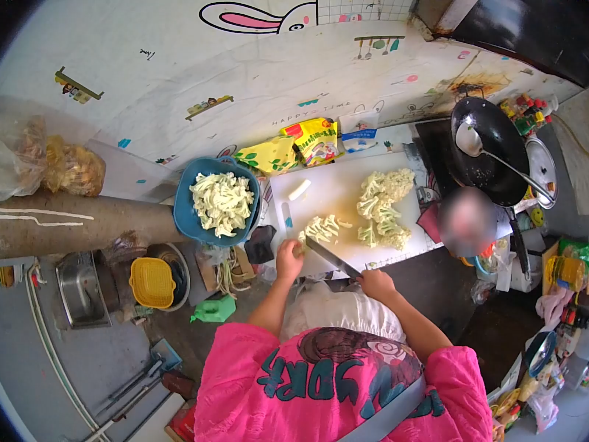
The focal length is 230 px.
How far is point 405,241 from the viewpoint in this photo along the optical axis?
588 mm

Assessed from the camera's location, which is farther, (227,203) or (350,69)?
(227,203)

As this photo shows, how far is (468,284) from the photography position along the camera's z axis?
1203 mm

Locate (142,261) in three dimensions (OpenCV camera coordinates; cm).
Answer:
(-74.7, 18.6, 91.8)

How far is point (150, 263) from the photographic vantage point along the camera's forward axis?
92.8cm

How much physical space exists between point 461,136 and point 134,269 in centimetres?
137.8

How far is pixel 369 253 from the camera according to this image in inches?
25.46

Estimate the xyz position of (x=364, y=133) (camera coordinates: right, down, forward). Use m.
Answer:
(0.203, -0.261, 0.617)

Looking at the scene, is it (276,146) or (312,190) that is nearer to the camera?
(276,146)

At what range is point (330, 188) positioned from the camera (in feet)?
2.191

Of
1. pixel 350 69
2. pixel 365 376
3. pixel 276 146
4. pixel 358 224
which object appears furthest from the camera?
pixel 358 224

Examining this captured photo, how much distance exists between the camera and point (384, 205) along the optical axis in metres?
0.604

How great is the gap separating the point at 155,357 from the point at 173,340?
25.4cm

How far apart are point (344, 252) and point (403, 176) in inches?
11.14

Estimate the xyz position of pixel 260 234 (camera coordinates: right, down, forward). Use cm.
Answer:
(-10.6, 4.0, 69.3)

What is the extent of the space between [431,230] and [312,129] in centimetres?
46.9

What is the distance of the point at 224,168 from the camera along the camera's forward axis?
0.586 m

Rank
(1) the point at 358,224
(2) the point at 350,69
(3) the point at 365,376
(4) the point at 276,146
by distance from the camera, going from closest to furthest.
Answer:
1. (3) the point at 365,376
2. (2) the point at 350,69
3. (4) the point at 276,146
4. (1) the point at 358,224

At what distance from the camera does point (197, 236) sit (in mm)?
552

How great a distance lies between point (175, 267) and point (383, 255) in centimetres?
95.8

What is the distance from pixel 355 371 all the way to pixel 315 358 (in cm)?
5.9

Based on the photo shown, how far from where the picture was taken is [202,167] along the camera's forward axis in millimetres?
556
